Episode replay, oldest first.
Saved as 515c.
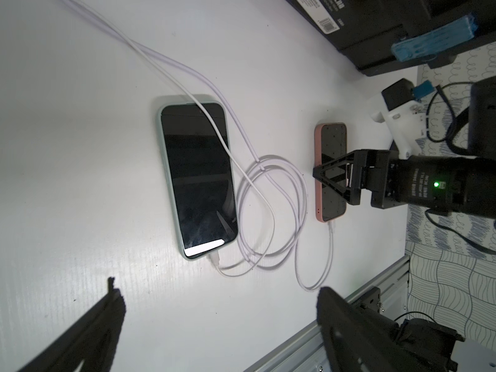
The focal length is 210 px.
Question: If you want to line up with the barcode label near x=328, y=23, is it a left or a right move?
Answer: Right.

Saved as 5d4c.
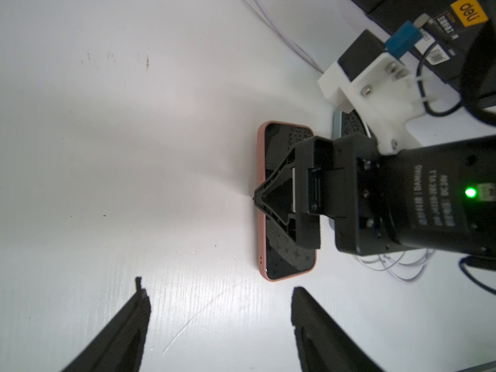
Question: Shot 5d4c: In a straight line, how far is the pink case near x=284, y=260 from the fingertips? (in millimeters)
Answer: 136 mm.

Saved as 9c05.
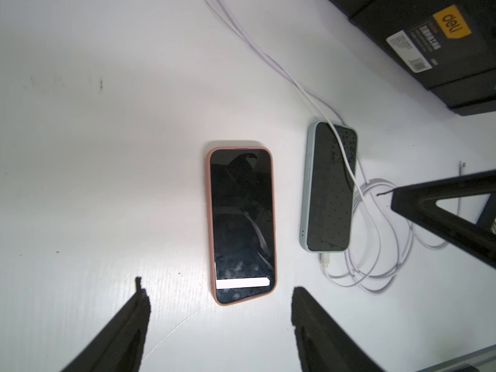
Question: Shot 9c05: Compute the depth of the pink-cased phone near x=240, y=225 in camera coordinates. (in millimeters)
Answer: 215 mm.

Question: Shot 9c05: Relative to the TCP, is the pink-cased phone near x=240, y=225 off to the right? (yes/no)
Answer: Yes.

